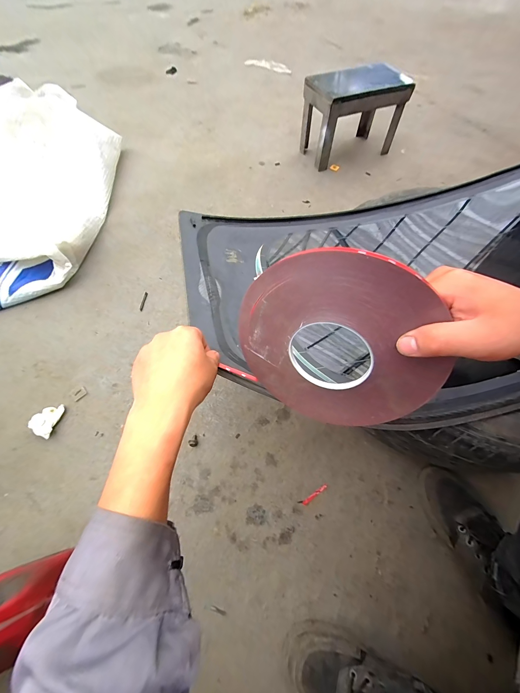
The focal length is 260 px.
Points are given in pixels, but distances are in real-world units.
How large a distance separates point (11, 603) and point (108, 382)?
1.248ft

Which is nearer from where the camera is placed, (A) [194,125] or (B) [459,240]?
(B) [459,240]

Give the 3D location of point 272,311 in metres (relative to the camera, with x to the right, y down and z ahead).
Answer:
(0.012, -0.034, 0.245)

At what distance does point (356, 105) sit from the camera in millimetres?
858

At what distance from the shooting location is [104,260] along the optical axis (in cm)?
79.0

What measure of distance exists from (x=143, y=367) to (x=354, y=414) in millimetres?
224

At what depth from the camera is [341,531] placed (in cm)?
48.6

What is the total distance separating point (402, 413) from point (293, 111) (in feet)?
4.700

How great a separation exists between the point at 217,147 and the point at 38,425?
1.178 metres

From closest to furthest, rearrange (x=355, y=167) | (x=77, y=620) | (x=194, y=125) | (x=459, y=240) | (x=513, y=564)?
(x=77, y=620), (x=513, y=564), (x=459, y=240), (x=355, y=167), (x=194, y=125)

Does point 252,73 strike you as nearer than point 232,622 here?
No

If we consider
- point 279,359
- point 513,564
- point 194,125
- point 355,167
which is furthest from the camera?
point 194,125

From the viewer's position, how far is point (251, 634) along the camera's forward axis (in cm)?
42.1

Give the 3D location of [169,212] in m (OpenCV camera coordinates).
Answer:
(-0.314, -0.464, 0.887)

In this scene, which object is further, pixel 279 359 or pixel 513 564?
pixel 513 564

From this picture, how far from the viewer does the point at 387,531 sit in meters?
0.483

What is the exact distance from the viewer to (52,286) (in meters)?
0.715

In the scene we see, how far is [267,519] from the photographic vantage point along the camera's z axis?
492mm

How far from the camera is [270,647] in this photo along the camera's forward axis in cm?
41.2

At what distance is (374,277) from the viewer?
0.192 metres

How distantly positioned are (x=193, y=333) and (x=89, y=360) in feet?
1.720

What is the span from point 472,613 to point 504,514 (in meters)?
0.192

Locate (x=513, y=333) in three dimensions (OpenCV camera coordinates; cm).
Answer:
(17.3, -0.9, 17.5)
